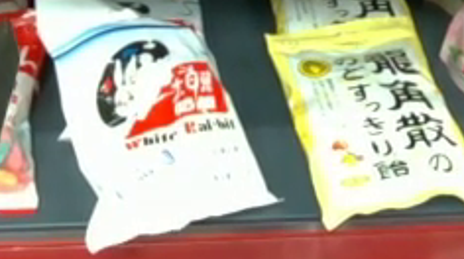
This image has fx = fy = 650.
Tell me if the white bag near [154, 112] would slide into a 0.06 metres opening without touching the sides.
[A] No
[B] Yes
A
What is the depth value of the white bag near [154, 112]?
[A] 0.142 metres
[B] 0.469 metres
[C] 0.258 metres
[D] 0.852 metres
B
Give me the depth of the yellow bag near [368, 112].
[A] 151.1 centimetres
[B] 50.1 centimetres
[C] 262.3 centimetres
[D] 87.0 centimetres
B
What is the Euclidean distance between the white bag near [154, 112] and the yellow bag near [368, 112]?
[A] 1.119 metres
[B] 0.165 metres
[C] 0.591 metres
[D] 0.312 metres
B
